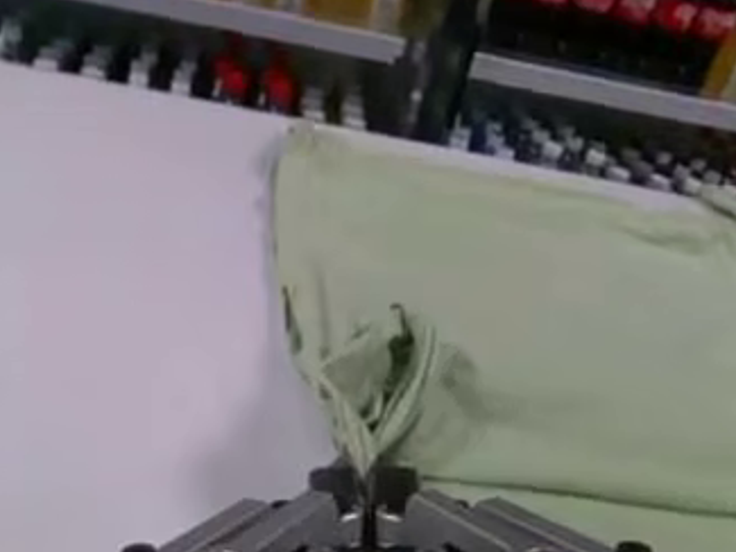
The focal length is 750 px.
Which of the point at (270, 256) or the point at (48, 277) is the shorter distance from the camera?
The point at (48, 277)
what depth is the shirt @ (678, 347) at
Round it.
About 37 cm
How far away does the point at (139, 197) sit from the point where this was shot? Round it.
About 37 cm
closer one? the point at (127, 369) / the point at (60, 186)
The point at (127, 369)
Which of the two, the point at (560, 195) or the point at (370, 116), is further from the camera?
The point at (370, 116)
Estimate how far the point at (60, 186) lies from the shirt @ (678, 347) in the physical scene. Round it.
About 31 cm
